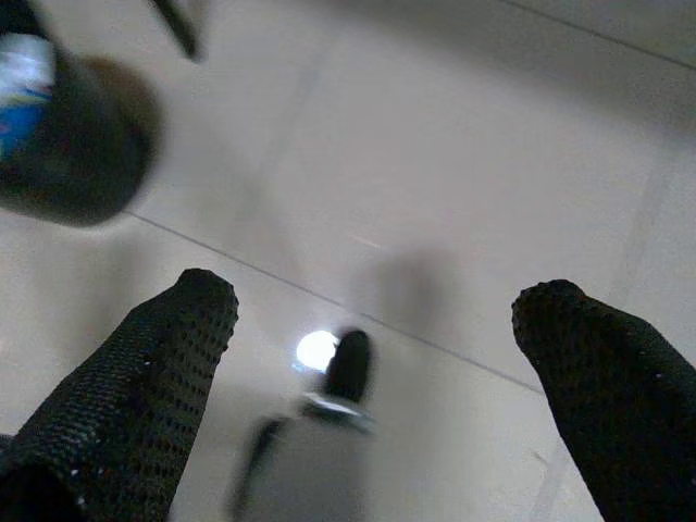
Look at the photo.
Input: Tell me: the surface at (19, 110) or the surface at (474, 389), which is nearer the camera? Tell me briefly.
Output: Going with the surface at (19, 110).
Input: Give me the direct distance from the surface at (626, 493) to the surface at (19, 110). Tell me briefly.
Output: Just about 0.575 meters.
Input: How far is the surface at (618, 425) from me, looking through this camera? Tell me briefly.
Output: About 0.068 meters from the camera.
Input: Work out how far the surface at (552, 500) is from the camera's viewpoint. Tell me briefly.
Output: It's about 0.571 meters away.
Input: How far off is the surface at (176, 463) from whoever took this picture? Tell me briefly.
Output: About 0.071 meters.
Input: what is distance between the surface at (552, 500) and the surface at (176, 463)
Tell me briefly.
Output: Looks like 0.651 meters.
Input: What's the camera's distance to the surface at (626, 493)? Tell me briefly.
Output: It's about 0.066 meters away.
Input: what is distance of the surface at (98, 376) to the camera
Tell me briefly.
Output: The depth is 0.061 meters.
